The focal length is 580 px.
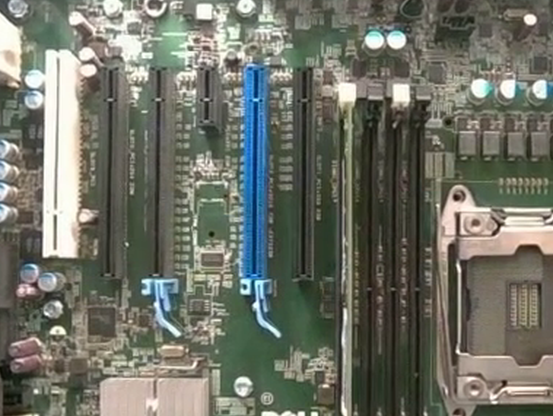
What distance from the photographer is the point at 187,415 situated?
0.782 ft

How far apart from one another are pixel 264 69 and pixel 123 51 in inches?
2.57

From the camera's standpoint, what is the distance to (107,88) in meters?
0.257

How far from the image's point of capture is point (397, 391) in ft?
0.777

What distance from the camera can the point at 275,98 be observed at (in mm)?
261

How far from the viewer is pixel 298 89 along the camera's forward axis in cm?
25.2

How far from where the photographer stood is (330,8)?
26.4cm

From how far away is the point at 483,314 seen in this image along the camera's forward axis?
239mm

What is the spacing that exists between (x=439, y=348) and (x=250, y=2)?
6.82 inches

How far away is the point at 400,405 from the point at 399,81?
0.464 feet

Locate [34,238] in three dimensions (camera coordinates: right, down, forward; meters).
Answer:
(-0.104, 0.014, 0.257)

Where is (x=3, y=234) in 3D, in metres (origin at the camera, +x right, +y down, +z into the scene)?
(-0.120, 0.012, 0.263)

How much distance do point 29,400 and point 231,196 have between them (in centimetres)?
12.5

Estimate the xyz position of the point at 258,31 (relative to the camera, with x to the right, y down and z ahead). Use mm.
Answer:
(-7, -78, 265)

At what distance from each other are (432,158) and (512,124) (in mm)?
39

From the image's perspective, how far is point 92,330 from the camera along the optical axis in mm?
255

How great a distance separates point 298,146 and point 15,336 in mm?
148

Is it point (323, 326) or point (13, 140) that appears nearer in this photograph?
point (323, 326)

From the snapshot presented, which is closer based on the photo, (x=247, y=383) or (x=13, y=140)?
(x=247, y=383)

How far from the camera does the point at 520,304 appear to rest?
0.782ft

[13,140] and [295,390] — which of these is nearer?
[295,390]
